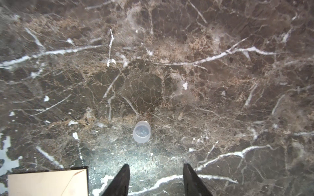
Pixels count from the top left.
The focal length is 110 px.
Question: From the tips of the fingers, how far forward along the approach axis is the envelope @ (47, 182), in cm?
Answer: 3.4 cm from the fingertips.

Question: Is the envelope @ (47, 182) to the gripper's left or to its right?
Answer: Easy: left.

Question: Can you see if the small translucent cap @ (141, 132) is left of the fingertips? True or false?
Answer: True

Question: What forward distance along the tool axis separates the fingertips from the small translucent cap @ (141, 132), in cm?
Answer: That'd be 6.1 cm.

